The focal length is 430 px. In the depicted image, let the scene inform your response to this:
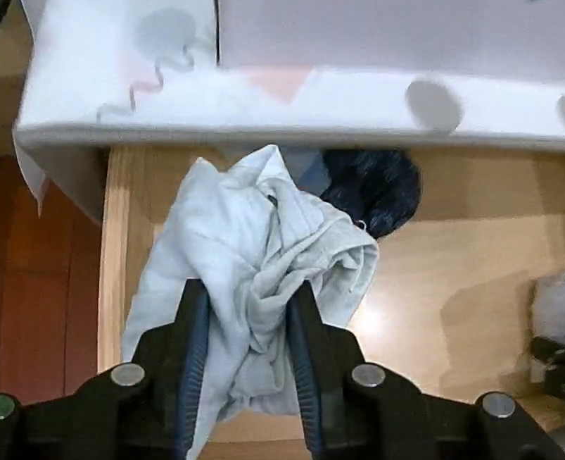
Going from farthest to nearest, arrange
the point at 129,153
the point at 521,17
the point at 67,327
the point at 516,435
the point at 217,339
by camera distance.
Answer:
the point at 67,327, the point at 129,153, the point at 521,17, the point at 217,339, the point at 516,435

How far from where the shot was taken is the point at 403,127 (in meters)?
0.198

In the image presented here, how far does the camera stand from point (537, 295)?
12.65 inches

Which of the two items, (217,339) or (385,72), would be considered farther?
(385,72)

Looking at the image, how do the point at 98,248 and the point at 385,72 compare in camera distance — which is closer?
the point at 385,72

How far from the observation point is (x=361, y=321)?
318 millimetres

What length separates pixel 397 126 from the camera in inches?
7.79

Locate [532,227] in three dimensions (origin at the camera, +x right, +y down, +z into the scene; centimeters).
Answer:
(23.4, 0.5, 35.8)

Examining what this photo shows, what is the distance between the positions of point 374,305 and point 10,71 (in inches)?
18.62

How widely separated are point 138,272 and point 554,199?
0.380 m

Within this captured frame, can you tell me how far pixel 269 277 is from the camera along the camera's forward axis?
0.117 metres

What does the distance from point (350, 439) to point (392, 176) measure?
260 mm

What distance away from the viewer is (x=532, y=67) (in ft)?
0.676

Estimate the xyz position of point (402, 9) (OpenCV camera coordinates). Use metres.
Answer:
(0.053, -0.092, 0.163)

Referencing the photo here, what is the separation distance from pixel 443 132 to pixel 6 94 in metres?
0.515

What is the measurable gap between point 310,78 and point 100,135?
0.103 metres

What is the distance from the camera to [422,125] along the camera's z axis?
0.200 meters

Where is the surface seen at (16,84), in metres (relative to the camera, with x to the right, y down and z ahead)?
(-0.328, -0.171, 0.439)

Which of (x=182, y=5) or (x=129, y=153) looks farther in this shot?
(x=129, y=153)

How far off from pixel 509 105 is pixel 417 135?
0.221ft

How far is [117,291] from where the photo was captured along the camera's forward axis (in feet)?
0.745

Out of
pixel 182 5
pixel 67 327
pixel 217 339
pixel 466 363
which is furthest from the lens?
pixel 67 327

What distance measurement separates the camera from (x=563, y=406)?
0.260 meters
